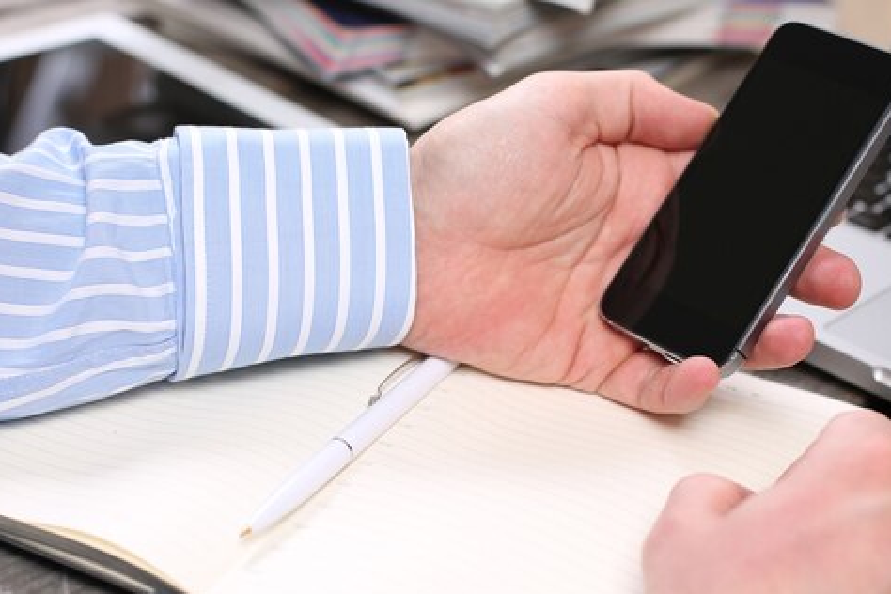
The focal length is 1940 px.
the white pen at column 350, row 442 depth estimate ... 575mm
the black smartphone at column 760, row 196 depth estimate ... 626mm
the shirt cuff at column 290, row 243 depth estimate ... 628mm
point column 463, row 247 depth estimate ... 647mm
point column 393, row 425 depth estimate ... 595mm
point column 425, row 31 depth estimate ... 793mm
